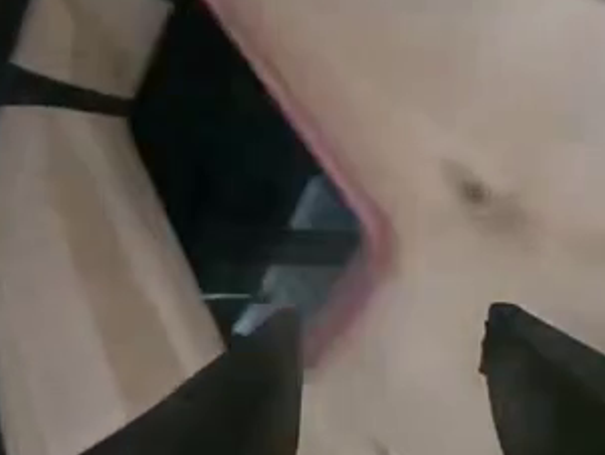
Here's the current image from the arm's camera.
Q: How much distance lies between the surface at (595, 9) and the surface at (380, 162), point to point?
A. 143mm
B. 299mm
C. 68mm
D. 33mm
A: C
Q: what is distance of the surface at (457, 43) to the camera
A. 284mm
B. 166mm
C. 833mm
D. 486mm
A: B
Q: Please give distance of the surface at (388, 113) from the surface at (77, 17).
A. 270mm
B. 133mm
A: A
